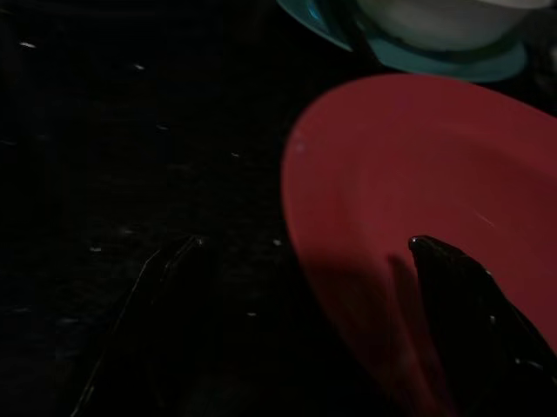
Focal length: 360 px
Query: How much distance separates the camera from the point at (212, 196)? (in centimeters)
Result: 14.8 centimetres
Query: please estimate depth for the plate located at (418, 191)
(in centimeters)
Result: 16.6 centimetres
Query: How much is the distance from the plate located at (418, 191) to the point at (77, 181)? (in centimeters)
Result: 15.0 centimetres
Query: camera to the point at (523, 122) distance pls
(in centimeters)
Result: 20.5 centimetres
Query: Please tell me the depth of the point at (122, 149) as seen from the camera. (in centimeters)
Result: 15.7 centimetres
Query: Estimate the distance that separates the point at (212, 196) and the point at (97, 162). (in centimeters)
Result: 5.2 centimetres
